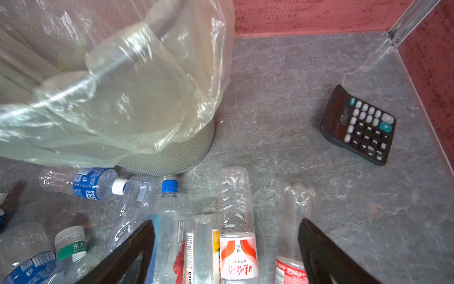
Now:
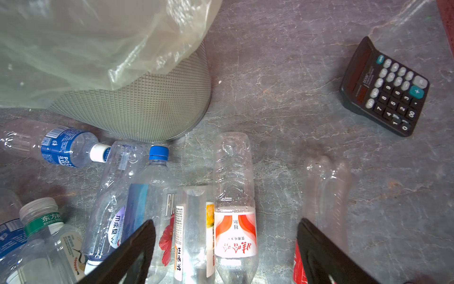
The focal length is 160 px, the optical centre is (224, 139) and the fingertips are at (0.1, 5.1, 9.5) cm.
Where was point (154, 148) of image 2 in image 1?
[166, 182]
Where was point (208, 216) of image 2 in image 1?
[215, 242]
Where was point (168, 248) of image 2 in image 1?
[181, 272]
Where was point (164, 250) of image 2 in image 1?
[177, 274]
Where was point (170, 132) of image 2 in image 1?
[180, 167]
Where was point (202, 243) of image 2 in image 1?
[209, 267]
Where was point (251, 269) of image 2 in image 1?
out of view
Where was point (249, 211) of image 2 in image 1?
[249, 236]
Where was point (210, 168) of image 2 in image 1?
[214, 198]
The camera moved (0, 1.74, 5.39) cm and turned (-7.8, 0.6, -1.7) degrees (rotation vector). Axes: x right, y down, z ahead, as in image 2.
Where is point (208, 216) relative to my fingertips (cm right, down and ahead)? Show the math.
Match in image 1: (215, 242)
Lens distortion: small
With the camera's turn undone = (215, 242) rotated by (7.8, -0.6, 1.7) degrees = (212, 213)
Disparity in x = 212 - 208 = 4 px, too small to triangulate
Estimated depth: about 22.8 cm
Right of the camera: about -2.2 cm
Down from the camera: about 10.4 cm
Offset = (right, down, depth) - fingertips = (-2.2, 10.4, 22.8) - (0.1, 5.1, 9.5) = (-2.3, 5.3, 13.3) cm
Between the fingers? no
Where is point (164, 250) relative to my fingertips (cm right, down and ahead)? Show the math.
Match in image 1: (177, 274)
Lens distortion: small
With the camera's turn undone = (177, 274) rotated by (7.8, -0.6, 1.7) degrees = (176, 239)
Disparity in x = 176 - 164 = 12 px
Pixels from centre = 176 - 224 = -48 px
Depth = (focal length * move right - pixels from centre * move ahead) / disparity = (160 * 0 - (-48) * 5.39) / 12 = (0 - (-258.72)) / 12 = 258.72 / 12 = 21.6 cm
Right of the camera: about -8.1 cm
Down from the camera: about 14.0 cm
Offset = (right, down, depth) - fingertips = (-8.1, 14.0, 21.6) - (0.1, 5.1, 9.5) = (-8.2, 8.9, 12.1) cm
Between the fingers? no
